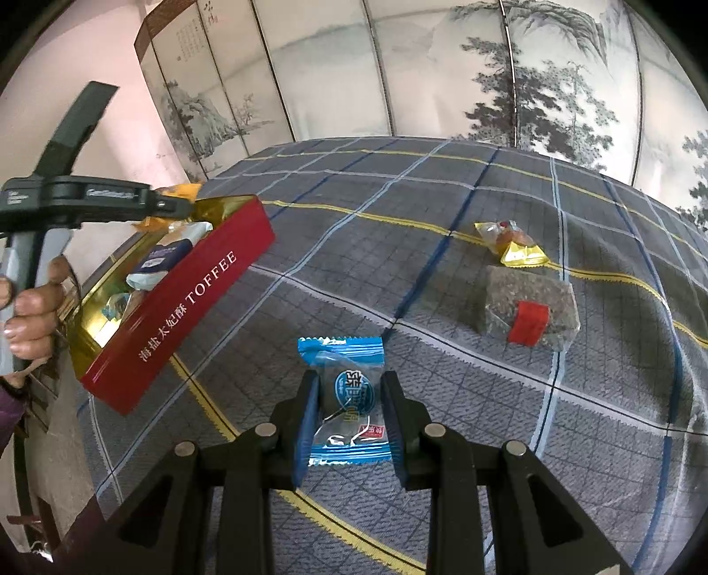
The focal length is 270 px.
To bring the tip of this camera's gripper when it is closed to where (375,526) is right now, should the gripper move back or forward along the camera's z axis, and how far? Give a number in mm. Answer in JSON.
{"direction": "back", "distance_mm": 42}

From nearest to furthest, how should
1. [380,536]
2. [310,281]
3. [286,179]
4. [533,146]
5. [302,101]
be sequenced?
[380,536]
[310,281]
[286,179]
[533,146]
[302,101]

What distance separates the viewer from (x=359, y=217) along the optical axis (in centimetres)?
26.1

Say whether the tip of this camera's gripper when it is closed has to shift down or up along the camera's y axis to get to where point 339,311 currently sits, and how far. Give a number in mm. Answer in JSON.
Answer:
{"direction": "up", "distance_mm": 33}

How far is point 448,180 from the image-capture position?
0.293 m

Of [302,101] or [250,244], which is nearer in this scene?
[250,244]

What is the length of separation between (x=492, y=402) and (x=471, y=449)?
0.058 metres

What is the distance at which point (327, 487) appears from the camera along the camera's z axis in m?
0.104

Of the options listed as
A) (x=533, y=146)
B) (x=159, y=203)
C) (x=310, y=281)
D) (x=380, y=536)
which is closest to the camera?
(x=380, y=536)

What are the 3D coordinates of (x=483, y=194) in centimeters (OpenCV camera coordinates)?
(14.7, -12.1, 25.3)

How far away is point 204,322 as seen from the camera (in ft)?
0.658

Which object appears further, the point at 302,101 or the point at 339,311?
the point at 302,101

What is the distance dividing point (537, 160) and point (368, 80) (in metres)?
0.807

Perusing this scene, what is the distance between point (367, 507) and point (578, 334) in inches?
6.13

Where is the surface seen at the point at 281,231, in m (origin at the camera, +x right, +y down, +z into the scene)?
(-0.071, -0.080, 0.275)

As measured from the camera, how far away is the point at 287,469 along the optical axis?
65 mm

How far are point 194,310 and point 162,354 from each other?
4.5cm

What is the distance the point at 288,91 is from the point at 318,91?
0.160 metres

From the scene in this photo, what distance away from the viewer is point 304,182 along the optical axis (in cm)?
37.5

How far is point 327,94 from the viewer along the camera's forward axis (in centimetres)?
88.5

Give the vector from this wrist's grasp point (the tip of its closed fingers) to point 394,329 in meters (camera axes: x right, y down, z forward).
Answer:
(0.026, -0.023, 0.029)

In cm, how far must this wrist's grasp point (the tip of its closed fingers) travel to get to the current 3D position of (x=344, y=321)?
5.0

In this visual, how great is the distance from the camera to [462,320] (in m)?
0.153

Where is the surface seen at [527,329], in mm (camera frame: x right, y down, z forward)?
(94, 12, 121)

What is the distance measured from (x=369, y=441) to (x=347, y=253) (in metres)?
0.153

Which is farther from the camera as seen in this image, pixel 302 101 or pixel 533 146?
pixel 302 101

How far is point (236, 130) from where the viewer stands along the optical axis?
1.293 m
